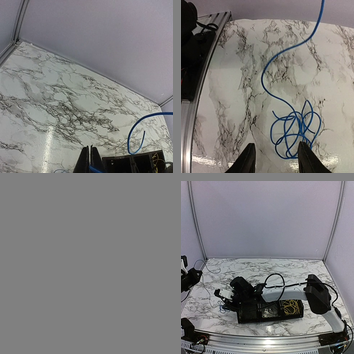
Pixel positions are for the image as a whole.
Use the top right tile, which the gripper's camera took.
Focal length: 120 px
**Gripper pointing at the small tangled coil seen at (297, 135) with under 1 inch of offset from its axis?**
No

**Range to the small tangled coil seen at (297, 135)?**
6.9 inches

